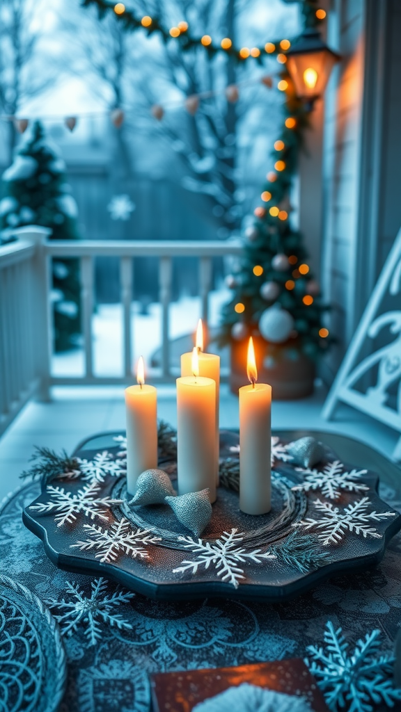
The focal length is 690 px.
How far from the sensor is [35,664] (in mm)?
1075

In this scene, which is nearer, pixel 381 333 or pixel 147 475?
pixel 147 475

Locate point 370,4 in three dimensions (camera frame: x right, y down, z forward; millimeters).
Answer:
(742, -1535, 3010)

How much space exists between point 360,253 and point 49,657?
2514mm

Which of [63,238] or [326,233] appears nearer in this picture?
[326,233]

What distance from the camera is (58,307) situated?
5293mm

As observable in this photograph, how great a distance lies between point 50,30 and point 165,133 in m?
1.09

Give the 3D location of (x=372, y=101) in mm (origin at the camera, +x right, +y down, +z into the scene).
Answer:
(760, -1127, 3057)

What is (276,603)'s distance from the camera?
1.16 m

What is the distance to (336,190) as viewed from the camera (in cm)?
362

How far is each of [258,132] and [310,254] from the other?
6.51 ft

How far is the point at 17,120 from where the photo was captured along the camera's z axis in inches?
130

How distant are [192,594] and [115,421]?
6.78 ft

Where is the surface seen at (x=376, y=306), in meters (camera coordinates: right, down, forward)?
(0.72, -0.20, 2.84)

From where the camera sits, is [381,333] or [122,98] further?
[122,98]

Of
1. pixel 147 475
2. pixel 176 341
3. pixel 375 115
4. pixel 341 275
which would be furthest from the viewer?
pixel 176 341

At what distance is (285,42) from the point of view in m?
3.51

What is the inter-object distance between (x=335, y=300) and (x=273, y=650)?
2.79 metres

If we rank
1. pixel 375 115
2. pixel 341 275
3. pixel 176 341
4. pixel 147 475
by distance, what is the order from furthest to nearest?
1. pixel 176 341
2. pixel 341 275
3. pixel 375 115
4. pixel 147 475

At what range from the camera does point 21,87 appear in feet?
16.0

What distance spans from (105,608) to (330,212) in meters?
2.99

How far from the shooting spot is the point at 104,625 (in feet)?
3.86

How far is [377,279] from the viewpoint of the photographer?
10.3ft
